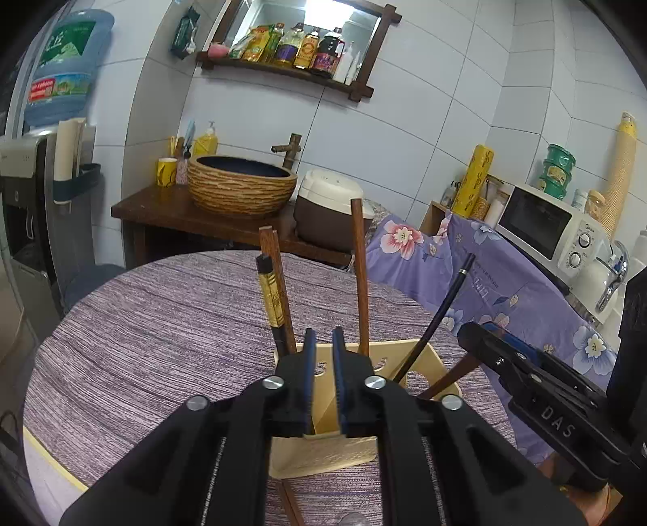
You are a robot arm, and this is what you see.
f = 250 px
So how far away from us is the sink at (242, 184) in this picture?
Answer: 622 mm
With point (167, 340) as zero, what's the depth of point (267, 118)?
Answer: 598 mm
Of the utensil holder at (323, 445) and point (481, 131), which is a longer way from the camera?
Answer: point (481, 131)
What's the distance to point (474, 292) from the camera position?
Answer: 782 mm
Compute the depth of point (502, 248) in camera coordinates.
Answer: 711 mm
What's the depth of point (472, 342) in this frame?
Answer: 128 mm
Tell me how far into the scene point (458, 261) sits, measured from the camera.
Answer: 898 mm
